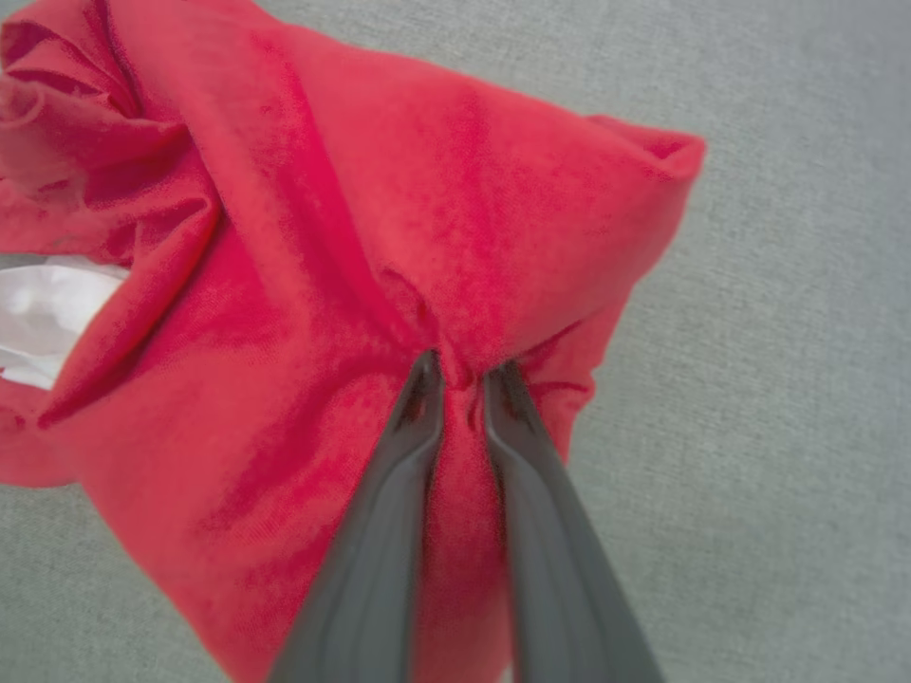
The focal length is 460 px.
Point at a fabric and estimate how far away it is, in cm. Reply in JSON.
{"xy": [11, 316], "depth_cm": 13.0}
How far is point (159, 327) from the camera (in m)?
0.127
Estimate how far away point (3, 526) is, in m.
0.154
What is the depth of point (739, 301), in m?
0.177
